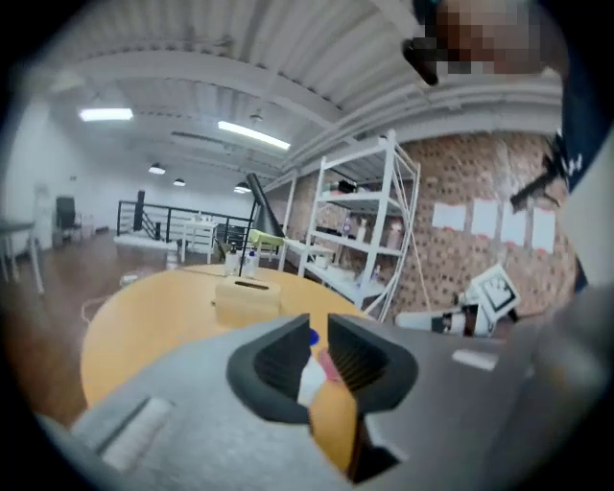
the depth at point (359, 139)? 200.0cm
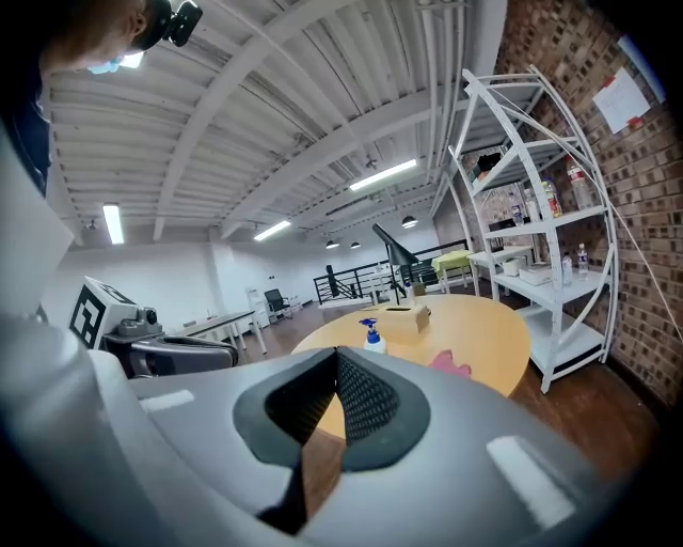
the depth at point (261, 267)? 472.7cm
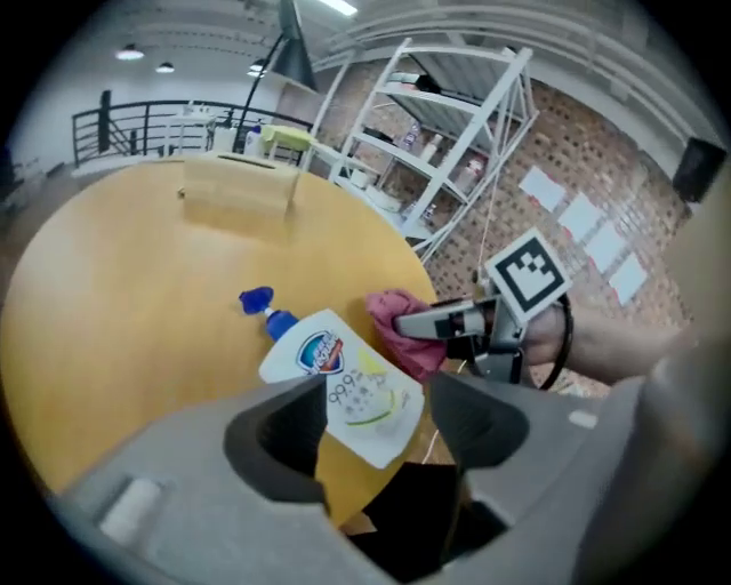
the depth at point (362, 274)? 33.2cm
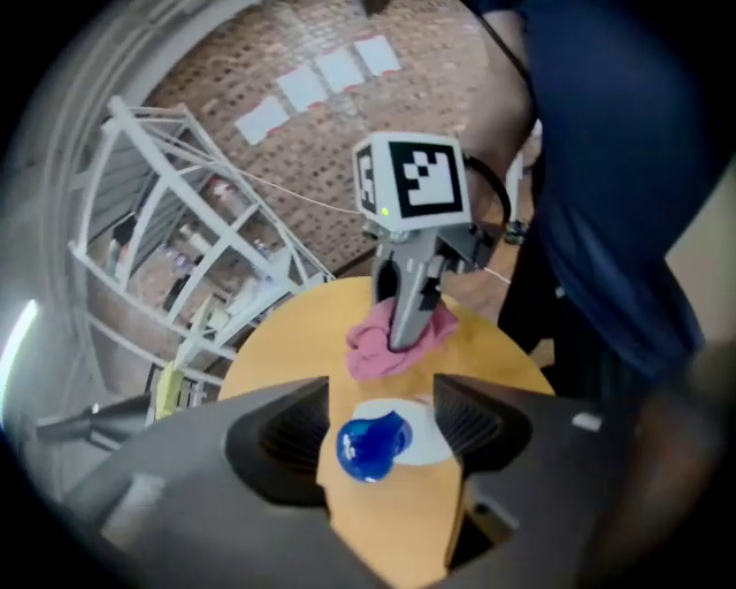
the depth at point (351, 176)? 114.3cm
